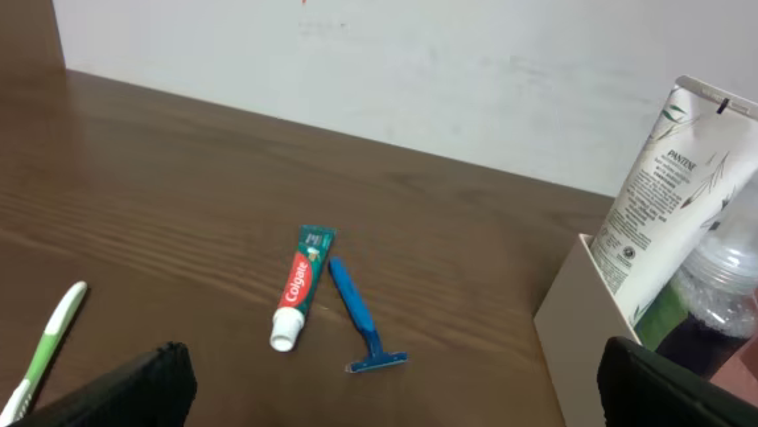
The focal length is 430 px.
Is the toothpaste tube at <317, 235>'s center x pixel coordinate greater than the bottle at <697, 323>'s?
no
Which side of the toothpaste tube, right or left from the camera's view, is farther from the bottle at <697, 323> for a hand to reach in?
left
Suppose the image is a map with north at the top. Is the toothpaste tube north of the bottle at <697, 323>?
yes
